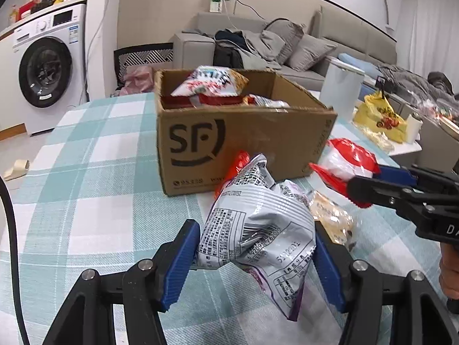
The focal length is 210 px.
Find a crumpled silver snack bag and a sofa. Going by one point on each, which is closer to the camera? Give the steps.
Crumpled silver snack bag: at (259, 224), depth ≈ 9.6 cm
Sofa: at (302, 78), depth ≈ 187.7 cm
Comparison: 9.6 < 187.7
Closer: crumpled silver snack bag
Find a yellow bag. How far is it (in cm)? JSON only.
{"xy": [380, 115], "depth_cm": 93.4}
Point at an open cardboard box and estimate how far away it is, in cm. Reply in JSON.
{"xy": [245, 146], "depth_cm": 27.0}
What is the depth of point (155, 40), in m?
2.032
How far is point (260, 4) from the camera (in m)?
2.152
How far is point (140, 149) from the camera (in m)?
0.358
